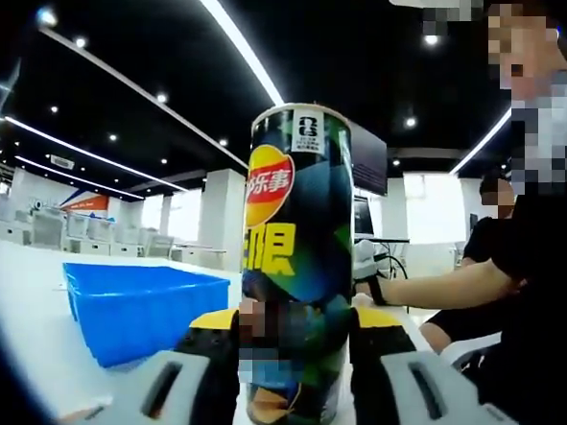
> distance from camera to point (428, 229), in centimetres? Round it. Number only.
387
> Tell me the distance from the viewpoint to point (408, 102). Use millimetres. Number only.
2236
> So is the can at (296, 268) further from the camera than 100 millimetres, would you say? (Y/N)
N
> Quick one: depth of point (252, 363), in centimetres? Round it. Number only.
7
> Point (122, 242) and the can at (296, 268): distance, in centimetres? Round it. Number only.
269
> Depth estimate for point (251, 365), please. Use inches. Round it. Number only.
3
